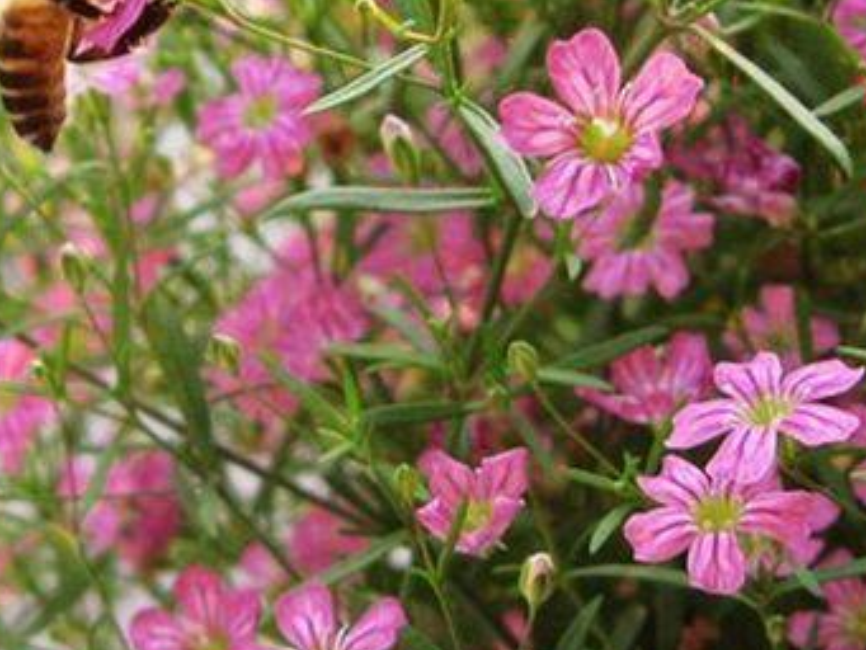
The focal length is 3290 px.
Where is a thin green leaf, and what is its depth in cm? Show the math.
Pixel: (384, 199)
Edge pixels: (267, 212), (493, 196)
Size in the image = sqrt((493 - 267)^2 + (212 - 196)^2) = 227 px
Real size ≈ 1.1 cm
Distance = focal length * real size / size in the image = 3290 * 1.1 / 227 = 15.9 cm
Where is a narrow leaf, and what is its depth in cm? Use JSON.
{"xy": [369, 79], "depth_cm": 15.0}
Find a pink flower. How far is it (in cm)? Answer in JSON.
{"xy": [595, 123], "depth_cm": 15.2}
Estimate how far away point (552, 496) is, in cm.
18.3
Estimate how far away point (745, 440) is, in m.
0.150
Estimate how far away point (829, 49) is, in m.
0.173
